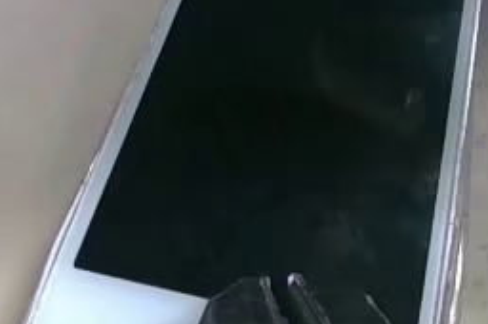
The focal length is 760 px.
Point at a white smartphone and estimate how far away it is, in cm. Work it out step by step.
Pixel: (269, 193)
Edges: (116, 118), (461, 169)
Size in the image = √((461 - 116)² + (169 - 118)²) = 349 px
Physical size ≈ 5.8 cm
Depth = focal length · physical size / size in the image = 760 · 5.8 / 349 = 12.6 cm
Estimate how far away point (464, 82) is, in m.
0.132
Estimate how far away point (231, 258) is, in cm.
11.1
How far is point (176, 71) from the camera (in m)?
0.132
